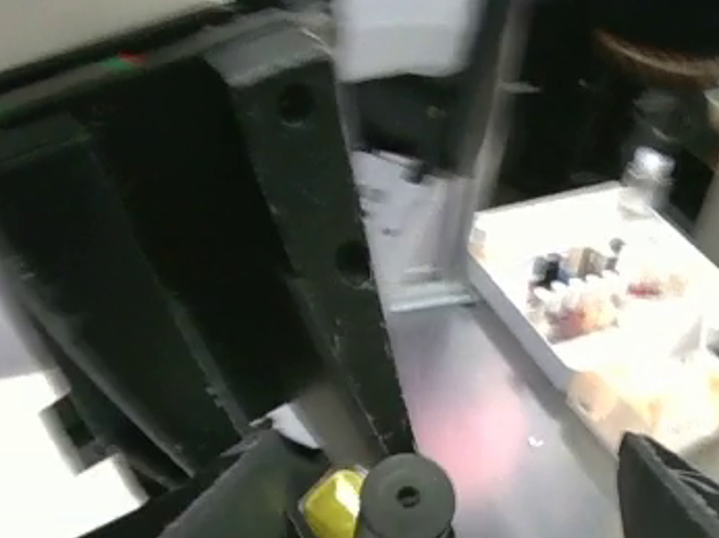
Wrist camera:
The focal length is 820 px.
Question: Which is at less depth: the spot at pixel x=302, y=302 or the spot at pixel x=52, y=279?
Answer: The spot at pixel x=52, y=279.

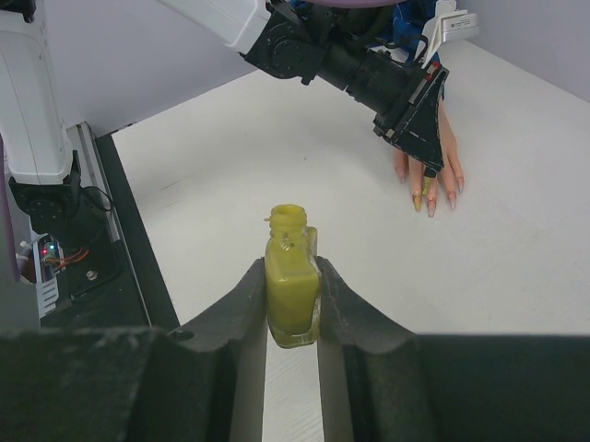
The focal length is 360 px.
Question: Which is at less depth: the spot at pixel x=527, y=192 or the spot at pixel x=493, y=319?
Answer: The spot at pixel x=493, y=319.

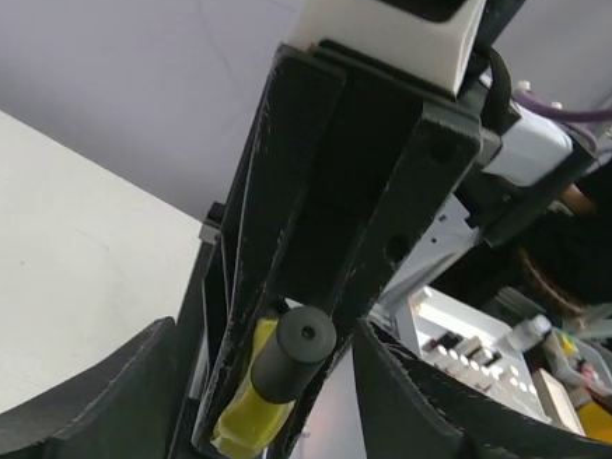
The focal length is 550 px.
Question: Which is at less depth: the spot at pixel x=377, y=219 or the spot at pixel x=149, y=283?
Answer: The spot at pixel x=377, y=219.

